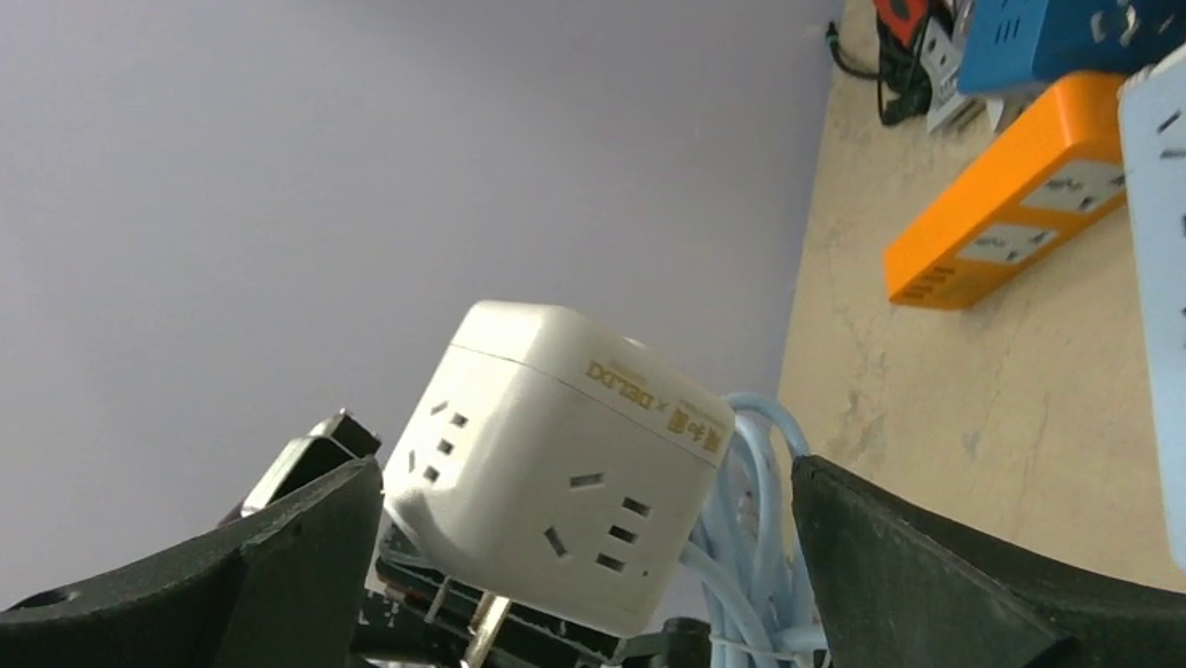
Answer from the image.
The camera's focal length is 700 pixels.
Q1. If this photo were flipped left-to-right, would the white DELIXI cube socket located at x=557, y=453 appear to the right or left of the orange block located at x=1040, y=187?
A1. right

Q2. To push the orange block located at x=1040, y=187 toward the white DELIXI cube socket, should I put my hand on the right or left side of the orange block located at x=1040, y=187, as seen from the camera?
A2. right

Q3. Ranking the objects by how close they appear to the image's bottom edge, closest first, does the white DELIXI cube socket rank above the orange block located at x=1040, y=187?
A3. yes

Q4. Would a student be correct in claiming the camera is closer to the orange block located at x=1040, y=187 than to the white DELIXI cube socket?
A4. no

